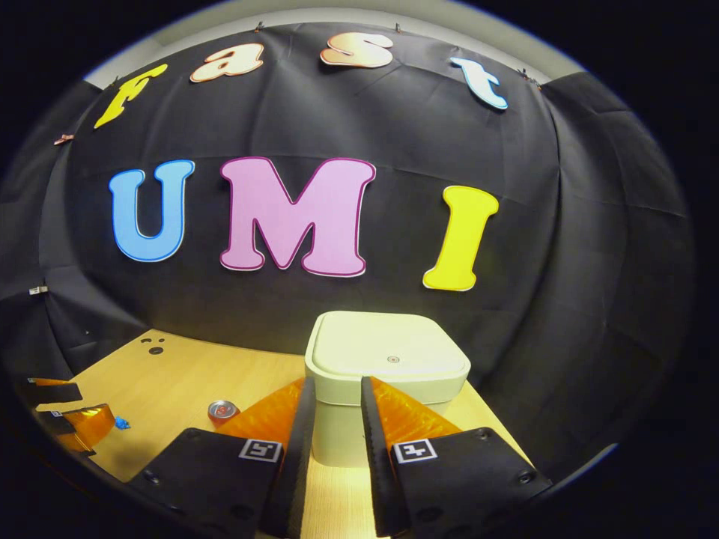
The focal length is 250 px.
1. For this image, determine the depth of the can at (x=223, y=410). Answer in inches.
Roughly 11.7 in from the viewpoint.
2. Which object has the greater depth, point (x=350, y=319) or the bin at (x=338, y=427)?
The farther one is point (x=350, y=319).
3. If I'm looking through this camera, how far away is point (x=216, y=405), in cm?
Its depth is about 30.4 cm.
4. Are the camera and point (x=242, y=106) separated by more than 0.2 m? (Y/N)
Y
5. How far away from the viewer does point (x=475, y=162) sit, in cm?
Around 48.8 cm.
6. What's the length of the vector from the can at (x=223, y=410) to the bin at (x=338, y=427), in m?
I'd say 0.222 m.
